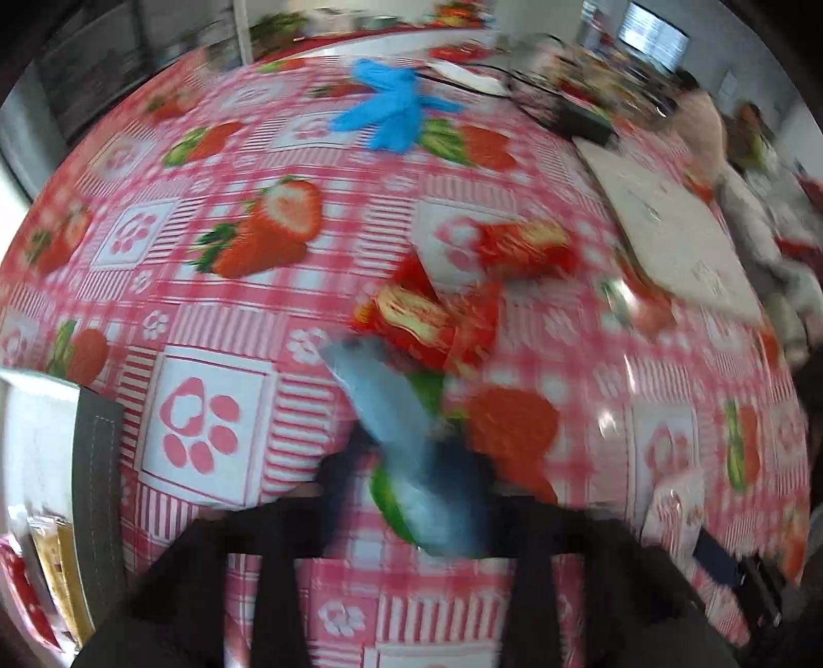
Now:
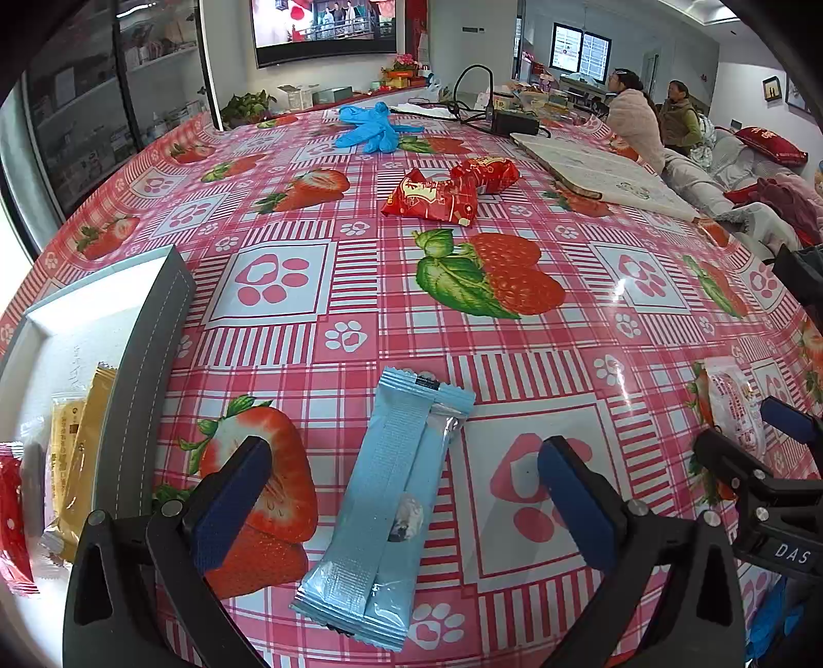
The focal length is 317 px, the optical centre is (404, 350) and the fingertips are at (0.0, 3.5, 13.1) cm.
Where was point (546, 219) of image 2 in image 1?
[589, 348]
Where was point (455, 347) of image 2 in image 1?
[393, 590]
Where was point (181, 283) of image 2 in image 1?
[103, 428]
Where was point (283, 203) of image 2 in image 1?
[229, 252]
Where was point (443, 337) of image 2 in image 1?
[381, 580]
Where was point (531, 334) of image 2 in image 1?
[486, 580]
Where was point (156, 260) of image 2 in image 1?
[70, 392]
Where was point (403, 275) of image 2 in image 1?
[357, 473]
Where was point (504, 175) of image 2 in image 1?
[553, 263]
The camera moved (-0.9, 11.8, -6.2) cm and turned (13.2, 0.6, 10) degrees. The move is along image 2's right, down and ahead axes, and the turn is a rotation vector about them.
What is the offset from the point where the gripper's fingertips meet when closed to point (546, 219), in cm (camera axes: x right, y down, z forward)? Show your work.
In image 1: (589, 348)
Lens distortion: too large to triangulate
Depth ≈ 21.1 cm
Right of the camera ≈ 10.9 cm
Down from the camera ≈ -10.1 cm
Offset = (right, down, depth) - fingertips = (10.9, -10.1, 21.1) - (0.0, 3.5, 13.1) = (10.9, -13.6, 8.0) cm
Between the fingers? no
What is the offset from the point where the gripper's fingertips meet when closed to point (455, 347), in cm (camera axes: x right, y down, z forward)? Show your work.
In image 1: (393, 590)
Lens distortion: too large to triangulate
Depth ≈ 13.8 cm
Right of the camera = (x - centre x) · depth / focal length = (455 - 404) · 13.8 / 317 = 2.2 cm
Down from the camera = (y - centre y) · depth / focal length = (347 - 350) · 13.8 / 317 = -0.1 cm
Offset = (right, down, depth) - fingertips = (2.2, -0.1, 13.8) - (0.0, 3.5, 13.1) = (2.2, -3.6, 0.7) cm
Between the fingers? no
